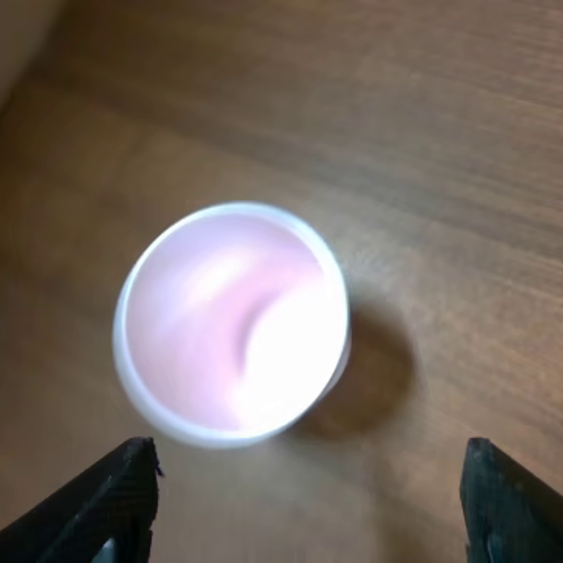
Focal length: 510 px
Question: am I lined up on the pale pink bowl at pixel <233, 305> to within 3 centimetres
Reply YES or NO.
Answer: NO.

Question: Along the direction of approach, how far does the pale pink bowl at pixel <233, 305> lie ahead of the tips? [centimeters]
Answer: 13.7 centimetres.

